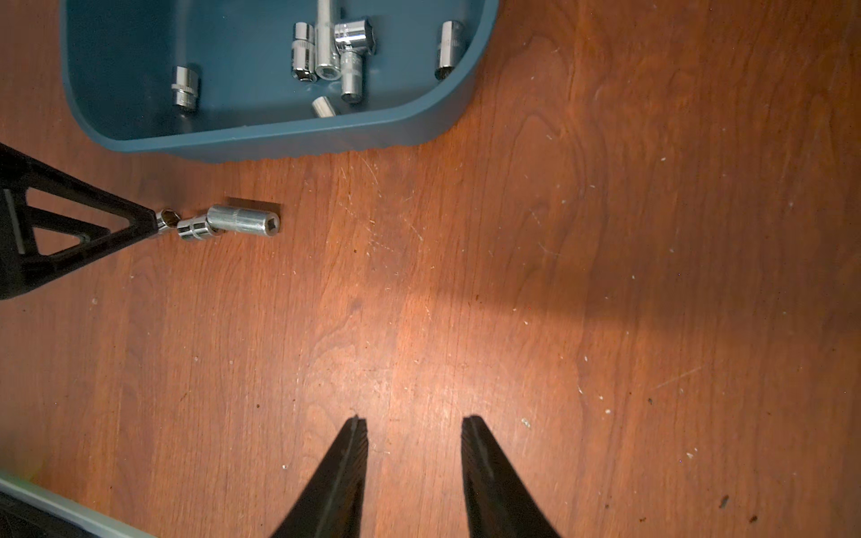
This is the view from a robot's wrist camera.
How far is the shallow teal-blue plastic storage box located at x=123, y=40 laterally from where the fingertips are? Just about 198 mm left.
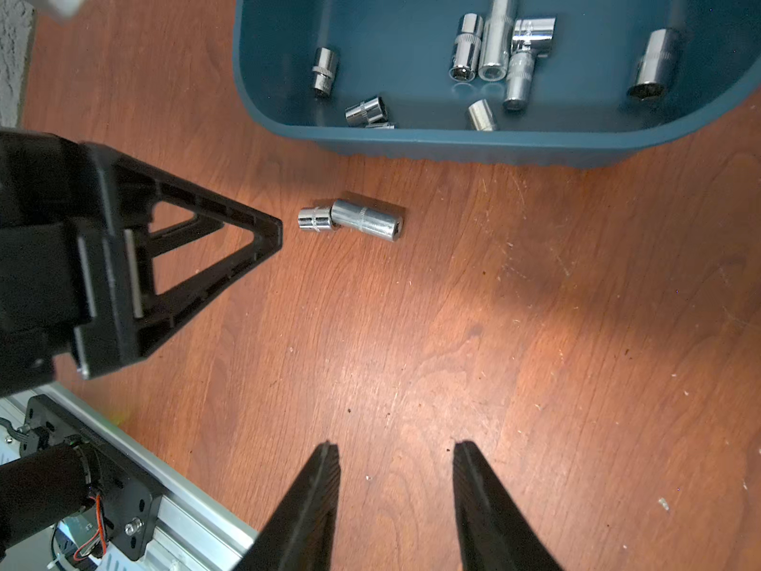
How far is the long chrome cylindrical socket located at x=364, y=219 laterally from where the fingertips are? Just about 27 mm left.
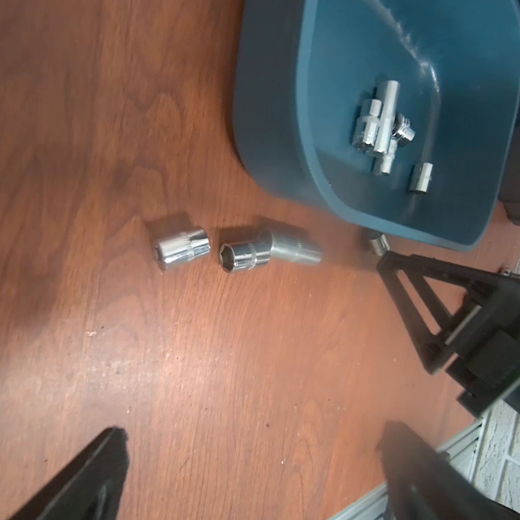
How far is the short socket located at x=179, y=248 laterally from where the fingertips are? Just about 39 mm left.
